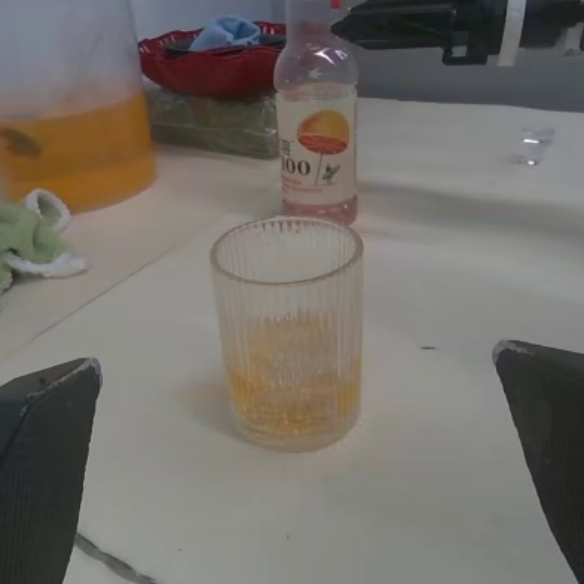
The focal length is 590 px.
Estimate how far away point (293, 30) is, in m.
0.418
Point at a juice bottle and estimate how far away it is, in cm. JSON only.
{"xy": [315, 70], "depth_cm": 41.5}
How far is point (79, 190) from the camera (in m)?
0.541
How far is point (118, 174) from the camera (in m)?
0.554
